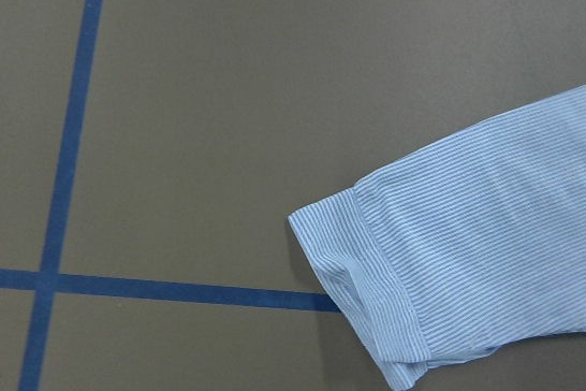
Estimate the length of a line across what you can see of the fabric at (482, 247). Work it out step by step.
Physical size ≈ 12.8 cm
Endpoints: (445, 139), (515, 340)
Size in pixels = √((515 - 445)² + (340 - 139)²) = 213 px
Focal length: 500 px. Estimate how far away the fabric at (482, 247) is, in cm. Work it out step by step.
Distance from the camera = focal length × physical size / size in pixels = 500 × 12.8 / 213 = 30.0 cm
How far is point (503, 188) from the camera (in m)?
0.314
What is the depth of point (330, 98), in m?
0.309
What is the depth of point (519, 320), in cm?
29.9
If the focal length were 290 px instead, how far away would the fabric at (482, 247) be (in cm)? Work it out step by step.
Distance from the camera = focal length × physical size / size in pixels = 290 × 12.8 / 213 = 17.4 cm
